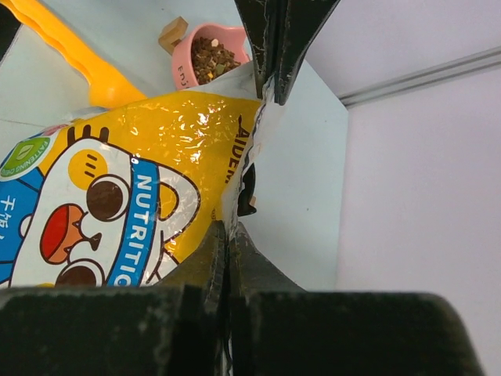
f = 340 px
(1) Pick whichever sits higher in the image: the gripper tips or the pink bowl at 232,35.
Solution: the pink bowl at 232,35
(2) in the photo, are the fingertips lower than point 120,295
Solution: no
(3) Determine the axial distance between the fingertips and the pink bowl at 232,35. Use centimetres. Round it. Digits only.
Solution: 40
